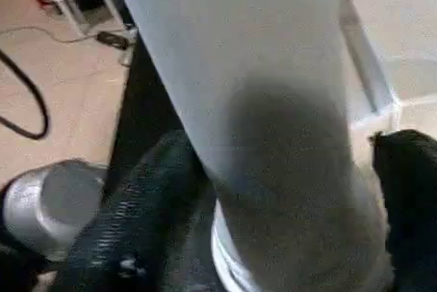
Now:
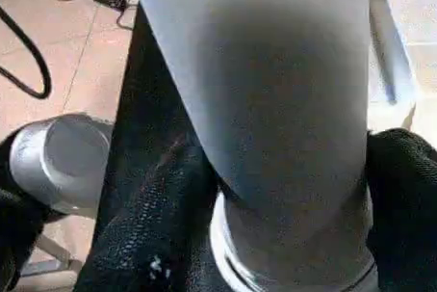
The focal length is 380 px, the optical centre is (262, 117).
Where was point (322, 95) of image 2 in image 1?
moved
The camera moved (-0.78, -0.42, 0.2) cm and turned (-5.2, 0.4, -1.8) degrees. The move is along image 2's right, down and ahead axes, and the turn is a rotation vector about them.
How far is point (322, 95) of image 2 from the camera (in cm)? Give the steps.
Match in image 1: it moved, so can't triangulate
Depth ≈ 7.2 cm
